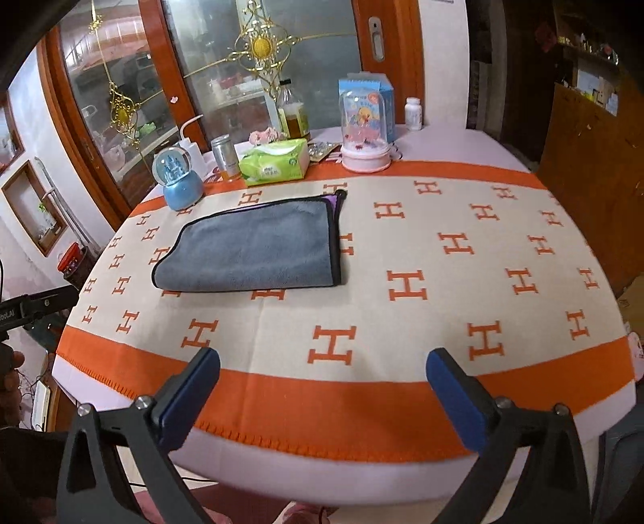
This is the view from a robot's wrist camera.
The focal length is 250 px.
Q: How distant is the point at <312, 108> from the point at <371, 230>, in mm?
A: 621
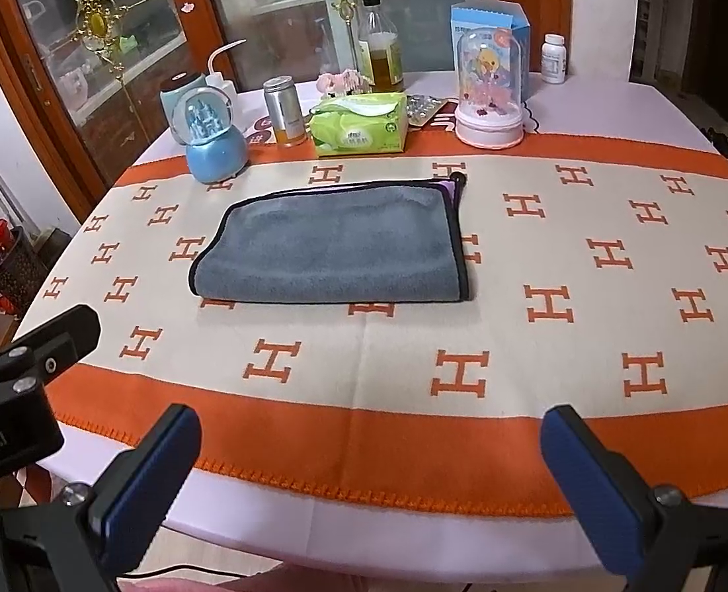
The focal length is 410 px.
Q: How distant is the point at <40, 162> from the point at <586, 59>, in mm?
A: 1730
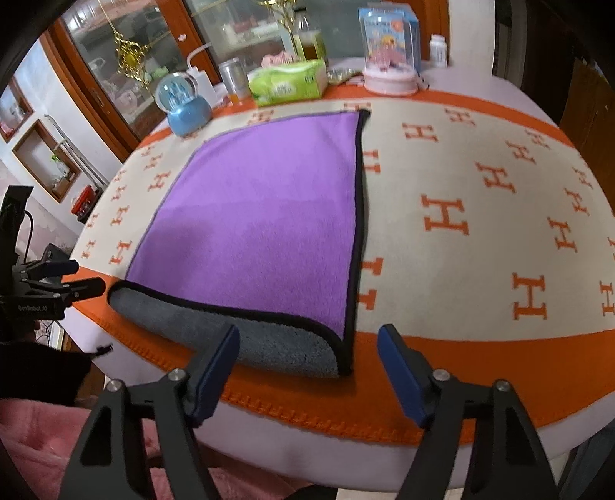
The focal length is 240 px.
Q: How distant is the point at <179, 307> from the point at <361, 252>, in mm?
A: 176
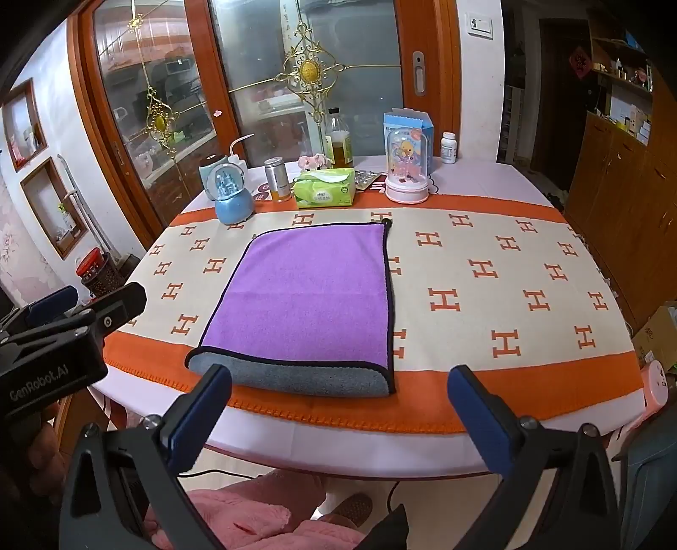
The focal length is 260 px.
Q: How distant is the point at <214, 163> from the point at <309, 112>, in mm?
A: 378
